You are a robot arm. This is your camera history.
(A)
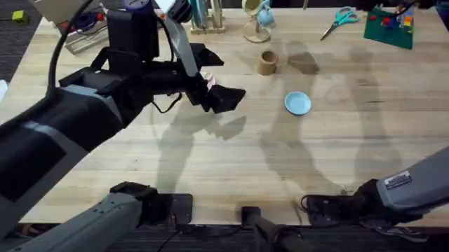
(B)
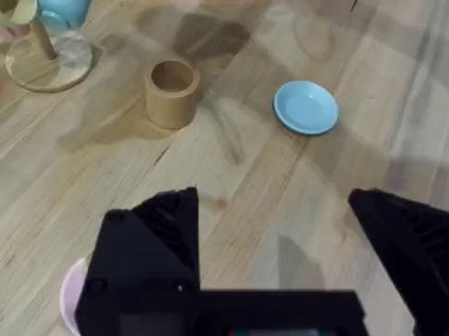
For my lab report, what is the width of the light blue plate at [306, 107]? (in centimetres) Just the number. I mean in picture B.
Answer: 8.1
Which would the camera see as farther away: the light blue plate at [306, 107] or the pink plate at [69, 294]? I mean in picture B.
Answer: light blue plate
